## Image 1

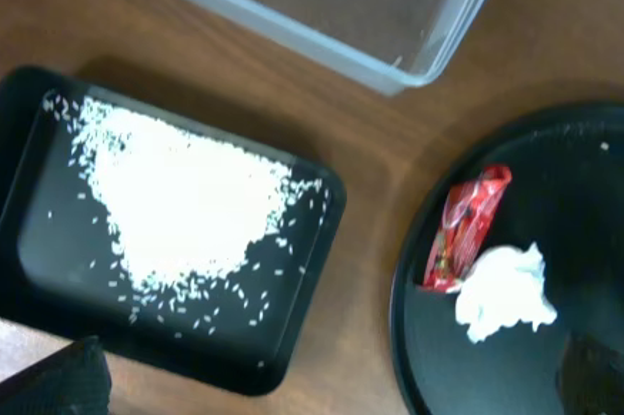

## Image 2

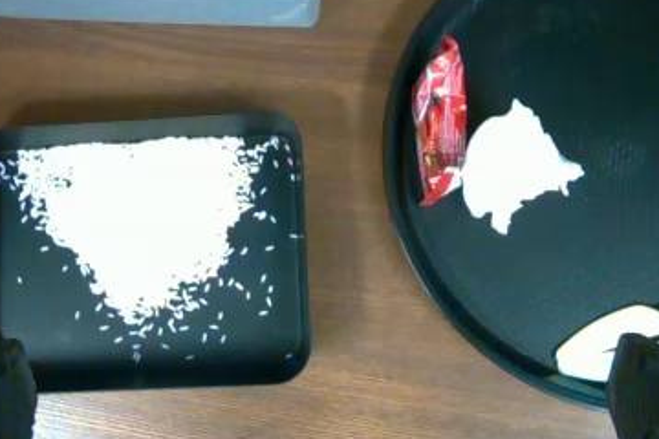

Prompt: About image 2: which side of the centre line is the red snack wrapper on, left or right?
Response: right

